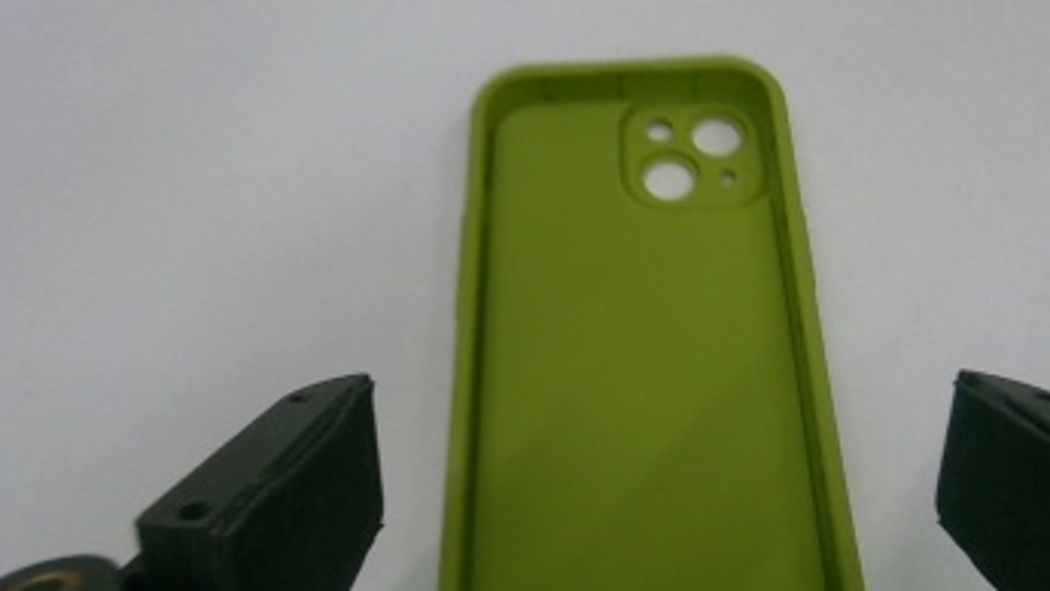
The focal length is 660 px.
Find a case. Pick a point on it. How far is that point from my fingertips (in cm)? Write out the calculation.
Where the fingertips would meet: pixel (644, 409), depth: about 11.4 cm
Case: pixel (649, 424), depth: about 14.1 cm
Ahead = object depth - fingertip depth = 14.1 - 11.4 = 2.7 cm
Right of the fingertips: about 0.3 cm
Down from the fingertips: about 0.5 cm
Distance = sqrt(ahead^2 + right^2 + down^2) = sqrt(2.7^2 + 0.3^2 + 0.5^2) = 2.8 cm
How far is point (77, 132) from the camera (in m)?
0.18
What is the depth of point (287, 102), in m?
0.18
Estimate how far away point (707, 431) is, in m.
0.14
